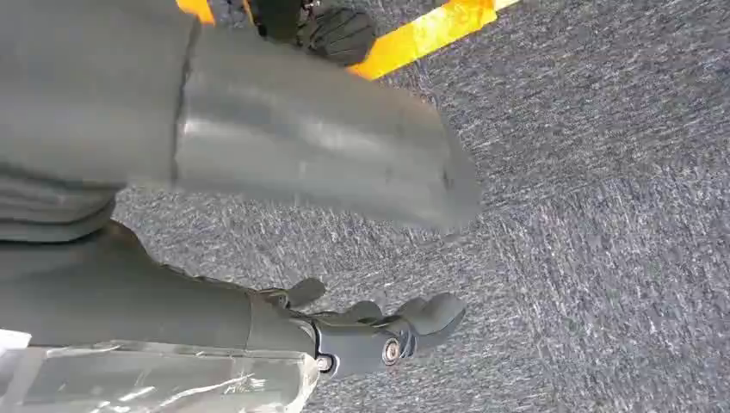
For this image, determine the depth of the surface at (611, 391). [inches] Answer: 25.1 in
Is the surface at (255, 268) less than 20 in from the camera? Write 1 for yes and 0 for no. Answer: 0
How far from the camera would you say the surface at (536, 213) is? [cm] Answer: 62.2 cm
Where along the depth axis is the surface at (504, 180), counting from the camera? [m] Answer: 0.625 m
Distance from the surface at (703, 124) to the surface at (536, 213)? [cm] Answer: 26.3 cm
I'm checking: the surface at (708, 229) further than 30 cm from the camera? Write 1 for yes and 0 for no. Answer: 1
